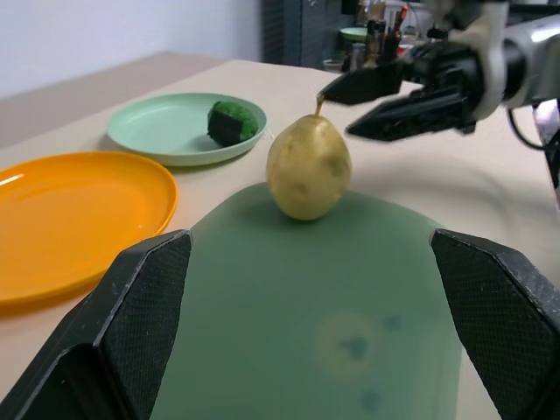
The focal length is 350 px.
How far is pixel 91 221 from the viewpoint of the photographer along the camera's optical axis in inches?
11.87

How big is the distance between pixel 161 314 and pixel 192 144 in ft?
1.23

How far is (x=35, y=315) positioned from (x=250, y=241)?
0.15m

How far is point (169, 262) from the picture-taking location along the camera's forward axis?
84 mm

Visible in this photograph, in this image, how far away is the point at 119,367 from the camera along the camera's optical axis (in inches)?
2.37

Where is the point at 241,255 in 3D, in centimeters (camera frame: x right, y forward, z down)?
(-3.0, 26.7, 3.3)

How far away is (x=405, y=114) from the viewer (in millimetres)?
219

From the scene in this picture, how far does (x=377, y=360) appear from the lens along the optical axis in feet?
0.64

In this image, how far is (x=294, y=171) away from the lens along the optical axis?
0.855ft

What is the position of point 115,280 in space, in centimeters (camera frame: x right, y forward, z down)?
(-3.2, 6.8, 1.3)

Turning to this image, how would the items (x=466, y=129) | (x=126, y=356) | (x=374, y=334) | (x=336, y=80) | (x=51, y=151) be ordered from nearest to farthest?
(x=126, y=356), (x=374, y=334), (x=466, y=129), (x=336, y=80), (x=51, y=151)

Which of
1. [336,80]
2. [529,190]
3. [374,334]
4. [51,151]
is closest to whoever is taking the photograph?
[374,334]

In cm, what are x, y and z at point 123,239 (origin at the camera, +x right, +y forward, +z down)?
(-12.7, 28.2, 2.2)

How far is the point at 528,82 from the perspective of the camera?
24.7 cm

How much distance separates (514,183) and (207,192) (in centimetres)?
31.6

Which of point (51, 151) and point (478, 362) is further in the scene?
point (51, 151)

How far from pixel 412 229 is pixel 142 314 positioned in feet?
0.86

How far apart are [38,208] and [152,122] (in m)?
0.20

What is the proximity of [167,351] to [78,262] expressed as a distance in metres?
0.22

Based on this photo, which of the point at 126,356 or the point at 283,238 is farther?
the point at 283,238

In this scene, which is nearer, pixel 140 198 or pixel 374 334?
pixel 374 334

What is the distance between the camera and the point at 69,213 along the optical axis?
1.018 ft

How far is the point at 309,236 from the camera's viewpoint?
0.28 m
